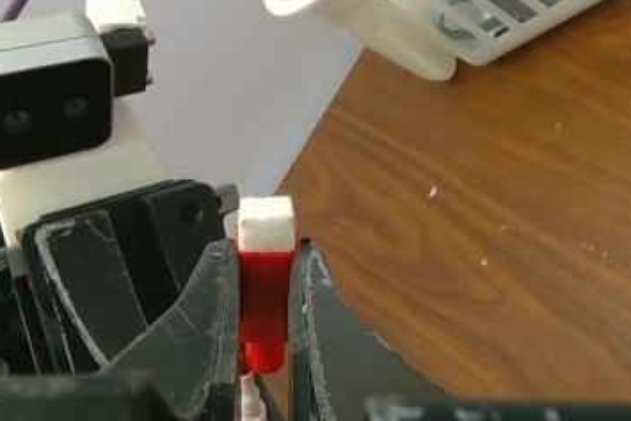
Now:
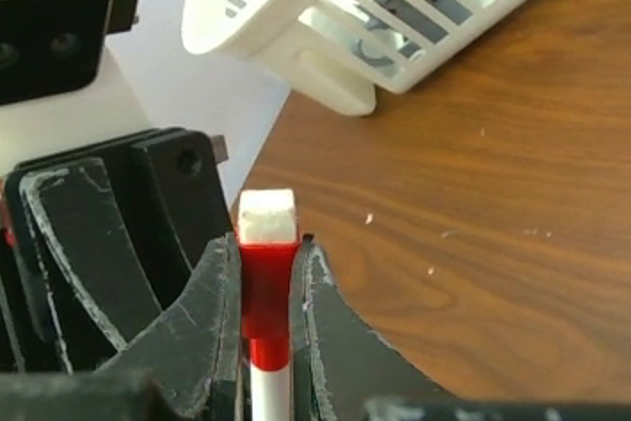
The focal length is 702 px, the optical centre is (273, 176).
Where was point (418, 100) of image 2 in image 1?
[499, 74]
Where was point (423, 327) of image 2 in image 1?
[468, 318]
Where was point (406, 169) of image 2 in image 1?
[475, 148]
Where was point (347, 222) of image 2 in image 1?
[411, 190]
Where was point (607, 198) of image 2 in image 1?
out of view
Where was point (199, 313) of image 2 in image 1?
on the gripper
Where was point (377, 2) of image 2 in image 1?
out of view
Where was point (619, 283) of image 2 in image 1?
out of view
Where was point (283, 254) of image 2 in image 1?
on the gripper
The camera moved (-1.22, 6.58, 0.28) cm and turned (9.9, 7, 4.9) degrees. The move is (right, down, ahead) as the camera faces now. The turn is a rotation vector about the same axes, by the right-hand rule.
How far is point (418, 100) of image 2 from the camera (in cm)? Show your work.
Match in image 1: (499, 74)
Lens distortion: small
Without the rotation = (499, 74) rotated by (-9.9, -7, -4.9) degrees = (401, 183)
Shift in y = 183 − 100 = 83 px
Pixels from centre = 183 − 176 = 7 px
Depth = (focal length × move down − pixels from centre × move ahead) ÷ shift = (702 × 6.58 − 7 × 0.28) ÷ 83 = (4619.16 − 1.96) ÷ 83 = 4617.2 ÷ 83 = 55.6 cm
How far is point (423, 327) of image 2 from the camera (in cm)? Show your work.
Match in image 1: (468, 318)
Lens distortion: small
Without the rotation = (468, 318) rotated by (-9.9, -7, -4.9) degrees = (402, 430)
Shift in y = 430 − 327 = 103 px
Pixels from centre = 430 − 176 = 254 px
Depth = (focal length × move down − pixels from centre × move ahead) ÷ shift = (702 × 6.58 − 254 × 0.28) ÷ 103 = (4619.16 − 71.12) ÷ 103 = 4548.04 ÷ 103 = 44.2 cm
